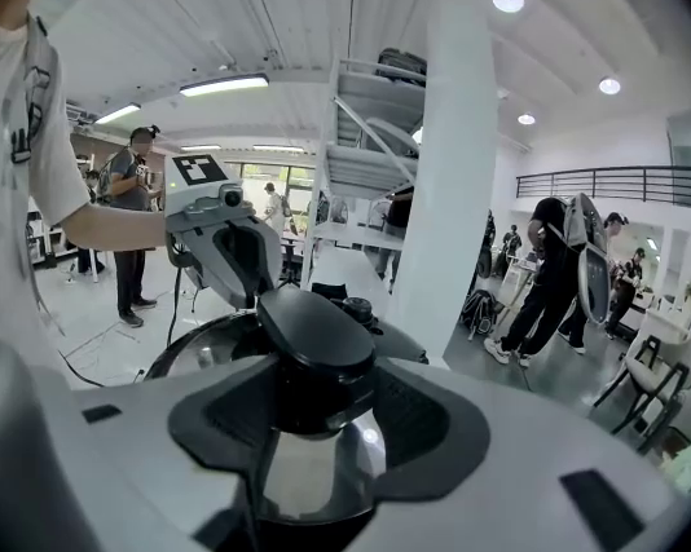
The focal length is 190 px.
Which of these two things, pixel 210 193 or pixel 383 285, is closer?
pixel 210 193

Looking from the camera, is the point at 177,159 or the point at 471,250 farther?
the point at 471,250

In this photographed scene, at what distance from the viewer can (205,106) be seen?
7.267 ft

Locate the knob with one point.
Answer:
[359,308]

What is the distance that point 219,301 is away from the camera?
198.1 centimetres

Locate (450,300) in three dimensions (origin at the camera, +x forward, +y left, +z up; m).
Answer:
(0.747, -0.425, -0.102)

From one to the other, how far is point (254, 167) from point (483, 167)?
18.657 feet

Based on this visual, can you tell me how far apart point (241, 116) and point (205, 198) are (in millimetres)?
4344

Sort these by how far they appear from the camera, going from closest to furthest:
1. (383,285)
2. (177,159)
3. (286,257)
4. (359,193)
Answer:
(177,159) → (383,285) → (359,193) → (286,257)

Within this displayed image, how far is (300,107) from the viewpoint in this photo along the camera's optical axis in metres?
2.528

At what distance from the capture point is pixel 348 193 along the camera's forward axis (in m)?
2.167

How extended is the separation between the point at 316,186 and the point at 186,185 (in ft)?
2.476

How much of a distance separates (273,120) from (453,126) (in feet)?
12.863

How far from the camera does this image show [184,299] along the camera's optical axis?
1793 millimetres

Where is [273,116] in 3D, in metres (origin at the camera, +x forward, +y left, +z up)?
(2.835, 1.292, 2.962)

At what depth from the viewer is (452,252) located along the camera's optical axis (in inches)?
27.16

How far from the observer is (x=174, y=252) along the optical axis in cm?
16.4

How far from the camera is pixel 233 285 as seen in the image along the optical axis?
13.9 centimetres
